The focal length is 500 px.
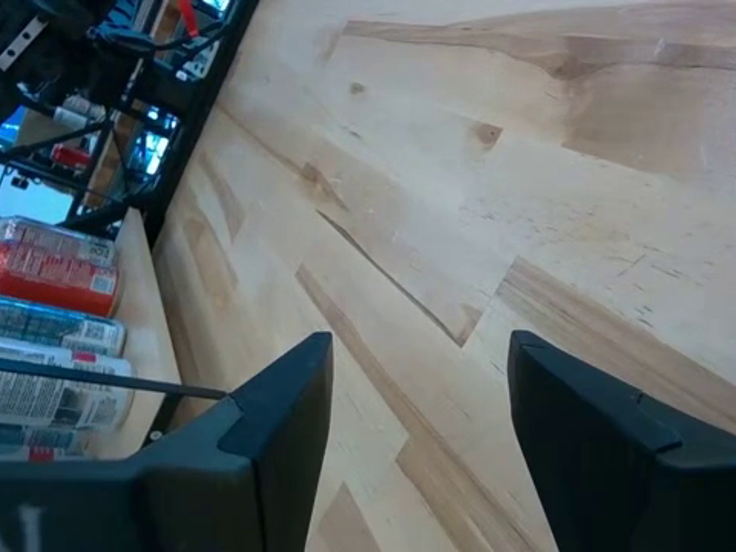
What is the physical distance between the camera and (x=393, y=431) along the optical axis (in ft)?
0.74

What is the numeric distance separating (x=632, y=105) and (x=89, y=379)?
1.058 feet

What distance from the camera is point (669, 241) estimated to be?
0.15 m

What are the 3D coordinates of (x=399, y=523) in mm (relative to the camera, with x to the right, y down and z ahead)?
(13, 104, 207)

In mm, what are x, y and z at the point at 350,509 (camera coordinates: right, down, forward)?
(-8, 109, 232)

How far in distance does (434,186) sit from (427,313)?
2.59 inches

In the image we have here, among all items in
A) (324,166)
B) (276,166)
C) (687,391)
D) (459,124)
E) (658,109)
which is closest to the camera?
(687,391)

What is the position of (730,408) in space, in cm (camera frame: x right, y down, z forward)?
(9.6, 3.5, 12.8)

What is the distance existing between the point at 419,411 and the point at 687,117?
0.15 meters

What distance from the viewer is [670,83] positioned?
16.5 cm

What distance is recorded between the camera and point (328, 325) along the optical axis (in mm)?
290

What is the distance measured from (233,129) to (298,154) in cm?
19.7

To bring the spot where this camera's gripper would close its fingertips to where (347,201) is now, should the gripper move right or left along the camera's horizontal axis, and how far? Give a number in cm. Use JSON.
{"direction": "left", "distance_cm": 2.6}

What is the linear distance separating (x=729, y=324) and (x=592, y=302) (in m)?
0.04

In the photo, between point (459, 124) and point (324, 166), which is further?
point (324, 166)

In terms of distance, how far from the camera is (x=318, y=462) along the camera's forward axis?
91 mm

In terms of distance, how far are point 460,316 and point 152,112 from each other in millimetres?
608

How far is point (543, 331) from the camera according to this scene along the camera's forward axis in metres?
0.18

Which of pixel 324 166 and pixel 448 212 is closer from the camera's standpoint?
pixel 448 212

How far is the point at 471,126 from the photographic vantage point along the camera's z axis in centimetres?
23.9

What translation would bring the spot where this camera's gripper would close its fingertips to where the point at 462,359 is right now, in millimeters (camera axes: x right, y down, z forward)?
(25, 15, 96)

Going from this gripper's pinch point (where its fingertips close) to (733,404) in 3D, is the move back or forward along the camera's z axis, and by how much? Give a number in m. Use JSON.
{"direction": "forward", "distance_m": 0.019}

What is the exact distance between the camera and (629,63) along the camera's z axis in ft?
0.59

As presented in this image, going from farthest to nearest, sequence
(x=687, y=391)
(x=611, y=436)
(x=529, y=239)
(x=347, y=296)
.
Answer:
(x=347, y=296), (x=529, y=239), (x=687, y=391), (x=611, y=436)

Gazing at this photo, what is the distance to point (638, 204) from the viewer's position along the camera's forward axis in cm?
16.2

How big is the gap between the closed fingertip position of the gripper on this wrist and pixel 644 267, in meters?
0.09

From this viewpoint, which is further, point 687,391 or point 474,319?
point 474,319
